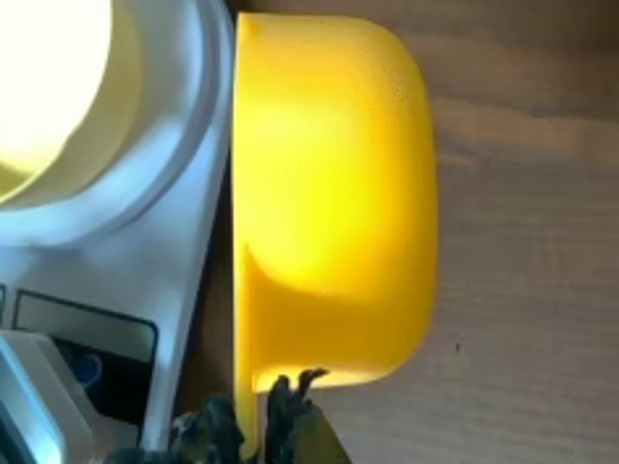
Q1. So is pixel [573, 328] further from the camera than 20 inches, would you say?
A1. No

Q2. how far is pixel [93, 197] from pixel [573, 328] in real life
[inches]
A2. 6.9 inches or so.

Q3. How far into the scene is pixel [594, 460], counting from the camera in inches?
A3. Estimated at 11.3 inches.

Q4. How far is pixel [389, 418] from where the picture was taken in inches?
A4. Its depth is about 12.2 inches.

